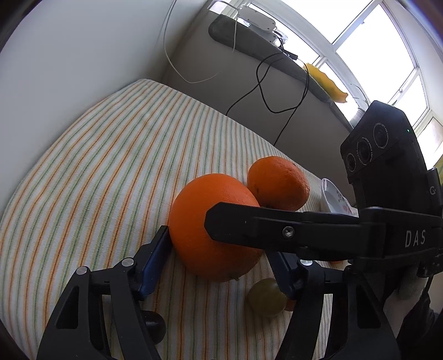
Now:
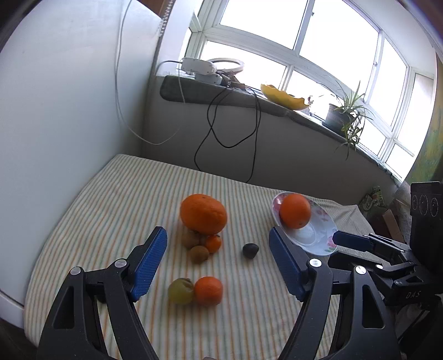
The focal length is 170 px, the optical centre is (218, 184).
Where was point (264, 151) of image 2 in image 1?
[294, 128]
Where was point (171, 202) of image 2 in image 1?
[224, 157]
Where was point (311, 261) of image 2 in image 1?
on the gripper
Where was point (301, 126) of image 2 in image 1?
[336, 119]
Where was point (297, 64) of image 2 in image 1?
[330, 59]
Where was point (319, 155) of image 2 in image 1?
[339, 151]
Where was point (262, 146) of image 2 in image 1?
[294, 123]
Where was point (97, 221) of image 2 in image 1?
[111, 166]
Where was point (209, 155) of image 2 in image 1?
[238, 113]
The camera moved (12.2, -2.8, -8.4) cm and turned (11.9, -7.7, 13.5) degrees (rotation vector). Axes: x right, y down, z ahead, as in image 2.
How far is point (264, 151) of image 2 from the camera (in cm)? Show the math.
Same point in image 1: (294, 128)
Lens distortion: too large to triangulate
Estimated depth ~ 59.9 cm
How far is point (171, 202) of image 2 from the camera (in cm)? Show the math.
Same point in image 1: (224, 157)
Lens distortion: small
Corrected for the turn = (224, 157) rotated by (-11.9, 7.7, -13.5) degrees = (244, 189)
Shift in x = 244 - 171 = 73 px
Pixels from centre = 244 - 218 = 26 px
Depth = (focal length * move right - pixels from centre * move ahead) / shift = (170 * 12.2 - 26 * (-8.4)) / 73 = (2074 - (-218.4)) / 73 = 2292.4 / 73 = 31.4 cm
